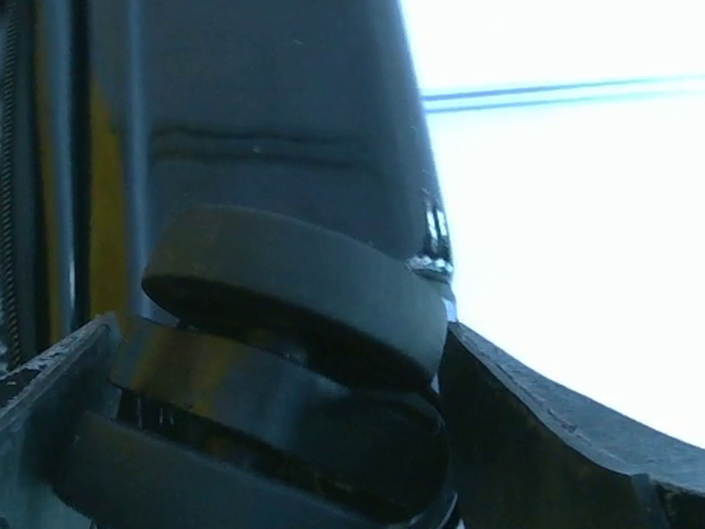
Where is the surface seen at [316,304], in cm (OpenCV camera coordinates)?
(-0.6, 0.7, 10.7)

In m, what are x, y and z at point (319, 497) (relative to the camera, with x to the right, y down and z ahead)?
(-0.005, 0.036, 0.101)

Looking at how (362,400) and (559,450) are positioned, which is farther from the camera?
(362,400)

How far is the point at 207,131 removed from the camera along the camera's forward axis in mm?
195

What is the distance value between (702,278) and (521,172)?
0.268 meters

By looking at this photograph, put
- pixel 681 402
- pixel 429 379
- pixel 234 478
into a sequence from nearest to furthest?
pixel 234 478
pixel 429 379
pixel 681 402

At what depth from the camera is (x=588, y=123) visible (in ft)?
3.115

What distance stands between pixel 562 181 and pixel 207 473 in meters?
0.920

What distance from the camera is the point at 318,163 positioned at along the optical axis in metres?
0.191

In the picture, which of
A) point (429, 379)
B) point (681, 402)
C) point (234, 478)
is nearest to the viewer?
point (234, 478)

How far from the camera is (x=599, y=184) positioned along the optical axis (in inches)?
36.90

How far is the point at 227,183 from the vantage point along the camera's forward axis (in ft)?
0.622

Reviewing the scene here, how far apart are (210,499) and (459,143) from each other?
927mm

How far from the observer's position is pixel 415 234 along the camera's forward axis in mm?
182

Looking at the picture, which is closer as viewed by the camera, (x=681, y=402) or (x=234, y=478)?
(x=234, y=478)

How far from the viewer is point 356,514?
10.4 cm

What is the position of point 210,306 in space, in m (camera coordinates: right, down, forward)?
(-0.025, 0.007, 0.112)

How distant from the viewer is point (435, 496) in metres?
0.121

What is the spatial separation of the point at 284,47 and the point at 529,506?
0.157 meters

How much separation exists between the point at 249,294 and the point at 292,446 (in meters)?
0.025

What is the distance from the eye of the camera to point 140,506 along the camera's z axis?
0.093m

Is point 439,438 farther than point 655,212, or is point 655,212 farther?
point 655,212

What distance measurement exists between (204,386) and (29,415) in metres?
0.027
